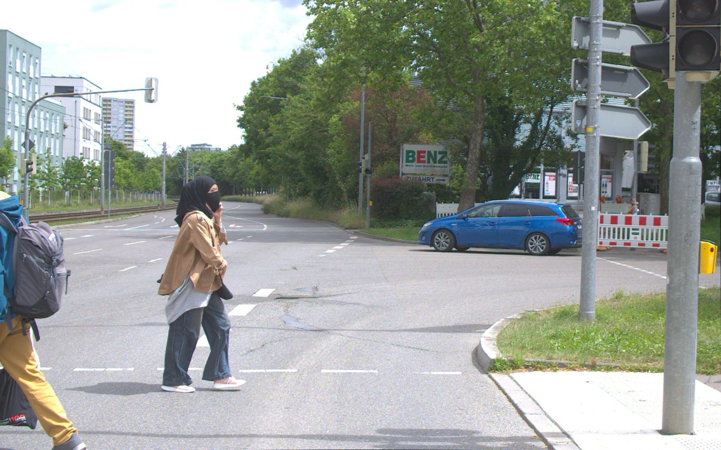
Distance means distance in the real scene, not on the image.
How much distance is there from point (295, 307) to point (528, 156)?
121ft

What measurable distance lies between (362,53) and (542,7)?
21.7ft

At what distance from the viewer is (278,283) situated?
21585 millimetres

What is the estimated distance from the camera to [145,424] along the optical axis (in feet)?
28.1

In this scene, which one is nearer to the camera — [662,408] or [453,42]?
[662,408]

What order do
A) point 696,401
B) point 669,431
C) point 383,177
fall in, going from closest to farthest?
point 669,431, point 696,401, point 383,177

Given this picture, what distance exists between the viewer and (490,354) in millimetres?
11622

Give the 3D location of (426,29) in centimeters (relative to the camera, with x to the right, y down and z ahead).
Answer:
(230, -635, 4293)

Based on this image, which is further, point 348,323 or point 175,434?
point 348,323

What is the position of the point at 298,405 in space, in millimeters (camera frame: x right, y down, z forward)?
(-437, 1360, 9500)

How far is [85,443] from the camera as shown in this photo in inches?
281

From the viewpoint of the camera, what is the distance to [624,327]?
13857 millimetres

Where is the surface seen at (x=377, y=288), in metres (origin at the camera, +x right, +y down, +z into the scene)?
(0.31, 1.10, 20.88)

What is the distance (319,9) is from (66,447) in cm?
3938

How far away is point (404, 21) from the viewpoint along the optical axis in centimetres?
4357

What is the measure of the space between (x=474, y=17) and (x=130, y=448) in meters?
35.9

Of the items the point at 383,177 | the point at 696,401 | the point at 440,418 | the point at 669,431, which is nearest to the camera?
the point at 669,431

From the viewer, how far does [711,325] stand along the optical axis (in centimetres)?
1451

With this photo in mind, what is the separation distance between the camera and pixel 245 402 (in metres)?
9.65

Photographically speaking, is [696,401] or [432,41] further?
[432,41]

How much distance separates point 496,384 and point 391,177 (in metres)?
44.7

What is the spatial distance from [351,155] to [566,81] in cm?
1792

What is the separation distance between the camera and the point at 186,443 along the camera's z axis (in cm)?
802
